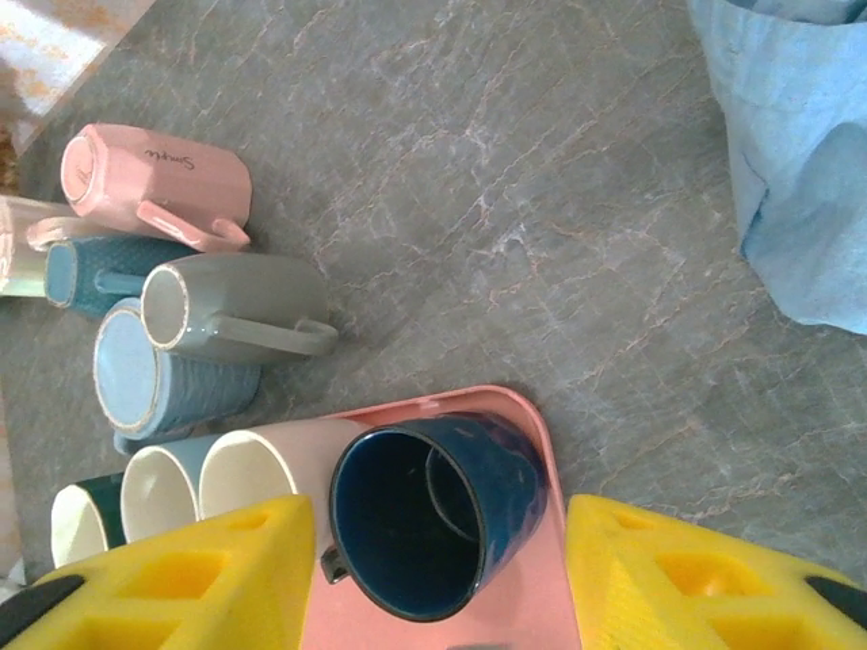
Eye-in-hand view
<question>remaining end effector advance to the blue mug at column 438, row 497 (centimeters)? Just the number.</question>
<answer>17.4</answer>
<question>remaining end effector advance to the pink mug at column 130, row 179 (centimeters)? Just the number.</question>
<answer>29.5</answer>
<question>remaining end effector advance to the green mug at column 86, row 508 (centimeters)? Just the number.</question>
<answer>19.1</answer>
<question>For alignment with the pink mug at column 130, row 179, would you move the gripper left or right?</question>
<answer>left</answer>
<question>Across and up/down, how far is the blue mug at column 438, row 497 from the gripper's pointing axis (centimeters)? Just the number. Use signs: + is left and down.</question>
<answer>[0.1, 16.5]</answer>
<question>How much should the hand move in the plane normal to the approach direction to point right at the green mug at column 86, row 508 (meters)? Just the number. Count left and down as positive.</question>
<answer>[0.236, 0.194]</answer>
